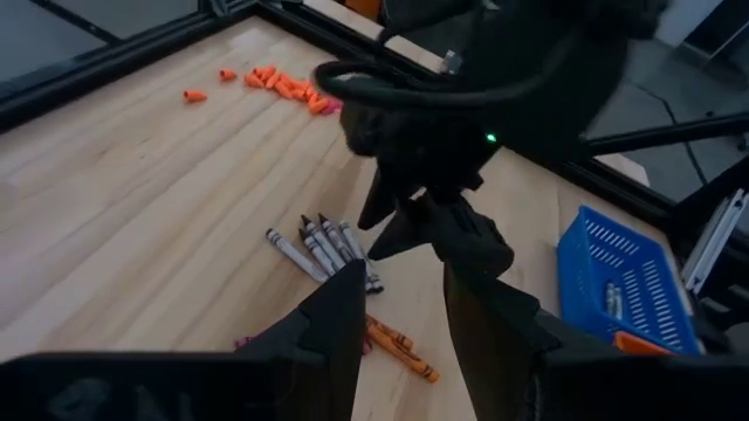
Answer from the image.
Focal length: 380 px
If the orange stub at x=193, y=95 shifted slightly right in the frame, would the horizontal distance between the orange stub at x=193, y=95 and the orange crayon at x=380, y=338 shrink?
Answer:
Yes.
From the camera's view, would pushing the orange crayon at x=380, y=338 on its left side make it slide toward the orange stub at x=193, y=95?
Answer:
No.
